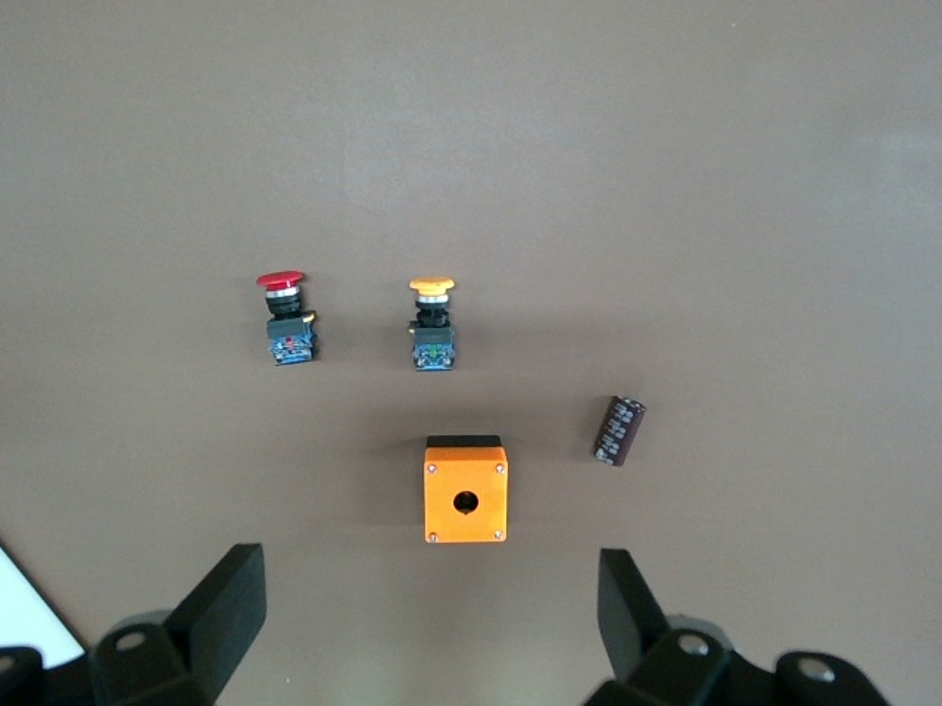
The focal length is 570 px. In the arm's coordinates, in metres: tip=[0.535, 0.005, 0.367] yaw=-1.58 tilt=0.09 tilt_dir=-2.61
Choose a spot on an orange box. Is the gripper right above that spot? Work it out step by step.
Orange box: at (467, 490)
Spot straight below the gripper: (440, 349)
Error right in the picture ≈ 0.021 m
Error up in the picture ≈ -0.122 m
Picture right, in the arm's axes = (cos(yaw), sin(yaw)) = (cos(-1.58), sin(-1.58)) = (-0.009, -1.000)
Picture up, in the arm's axes = (-sin(yaw), cos(yaw)) = (1.000, -0.009)
Move = error right * picture right + error up * picture up = 0.021 * (-0.009, -1.000) + (-0.122) * (1.000, -0.009) = (-0.122, -0.020) m
New position = tip + move = (0.535, 0.005) + (-0.122, -0.020) = (0.413, -0.015) m
Length of the move = sqrt((-0.122)^2 + (-0.020)^2) = 0.124 m
Lined up (within 0.02 m)? 0.124 >= 0.02, so no
